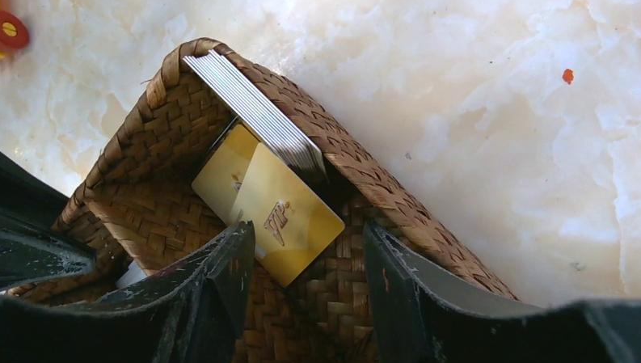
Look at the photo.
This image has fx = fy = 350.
camera distance difference the spot at pixel [131, 11] vs the spot at pixel [620, 7] (centimetres) = 7.1
the spot at pixel [278, 270] to the spot at pixel [42, 190] dist (centimetres) = 12.7
spatial distance the spot at pixel [260, 110] to the spot at pixel [131, 11] (centimetres) = 18.0
